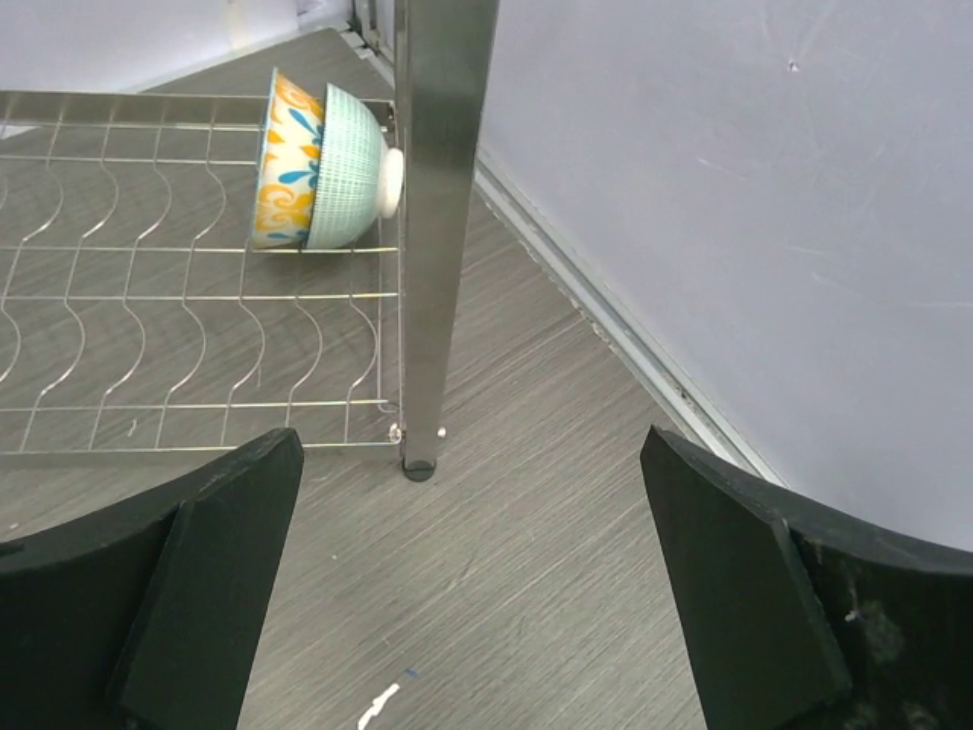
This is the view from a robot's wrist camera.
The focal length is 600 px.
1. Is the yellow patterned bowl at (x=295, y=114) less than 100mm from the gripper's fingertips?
No.
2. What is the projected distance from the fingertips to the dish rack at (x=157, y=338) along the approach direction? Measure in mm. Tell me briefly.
221mm ahead.
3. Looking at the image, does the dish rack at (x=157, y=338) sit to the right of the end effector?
No.
